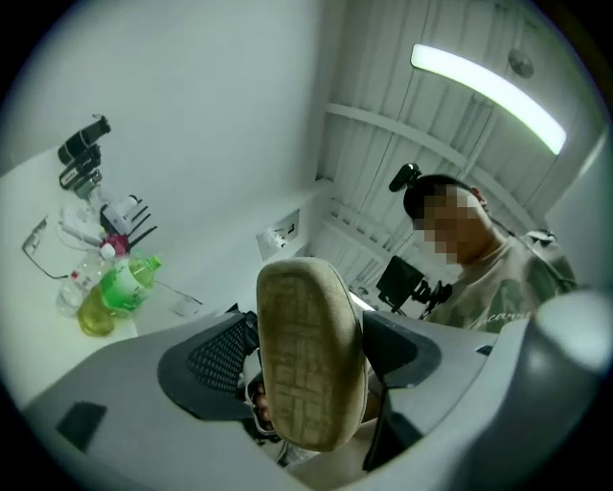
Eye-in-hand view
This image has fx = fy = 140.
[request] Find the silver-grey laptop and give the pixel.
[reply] Not in the image
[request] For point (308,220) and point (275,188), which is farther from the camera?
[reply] Point (308,220)
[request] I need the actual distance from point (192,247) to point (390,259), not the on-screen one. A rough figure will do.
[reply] About 8 feet
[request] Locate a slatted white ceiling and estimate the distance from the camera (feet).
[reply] (401,143), 4 feet
